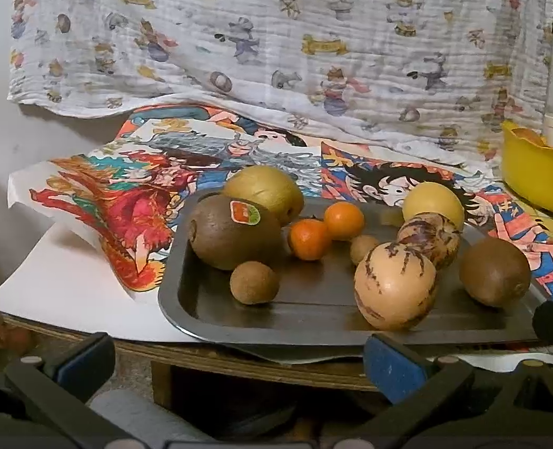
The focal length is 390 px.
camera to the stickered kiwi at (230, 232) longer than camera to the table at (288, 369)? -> yes
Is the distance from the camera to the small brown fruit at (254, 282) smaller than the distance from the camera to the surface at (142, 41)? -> yes
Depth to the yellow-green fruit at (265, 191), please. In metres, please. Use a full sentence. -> The z-distance from the camera to the yellow-green fruit at (265, 191) is 0.299 m.
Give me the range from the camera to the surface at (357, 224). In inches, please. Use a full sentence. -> The surface at (357, 224) sits 12.8 in from the camera.
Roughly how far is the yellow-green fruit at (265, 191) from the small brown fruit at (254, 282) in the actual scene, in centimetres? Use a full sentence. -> distance from the yellow-green fruit at (265, 191) to the small brown fruit at (254, 282) is roughly 9.2 cm
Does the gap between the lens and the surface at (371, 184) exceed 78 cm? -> no
